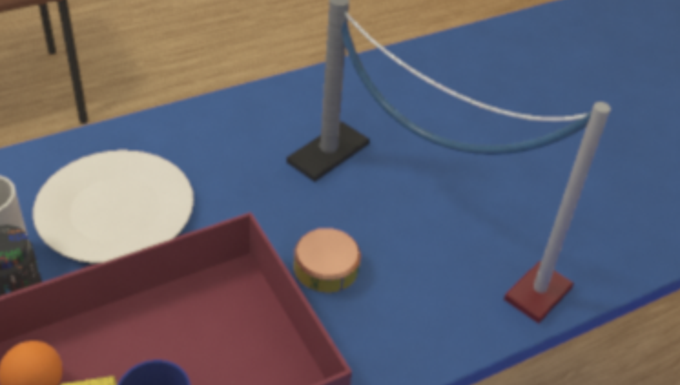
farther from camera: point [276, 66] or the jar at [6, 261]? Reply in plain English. The farther one is point [276, 66].
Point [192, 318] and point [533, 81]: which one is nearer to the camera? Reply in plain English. That would be point [192, 318].
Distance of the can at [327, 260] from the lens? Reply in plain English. 108.7 centimeters, roughly.
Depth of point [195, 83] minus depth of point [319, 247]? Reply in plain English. Roughly 162.0 centimeters.
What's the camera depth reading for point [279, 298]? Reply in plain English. Around 106.8 centimeters.
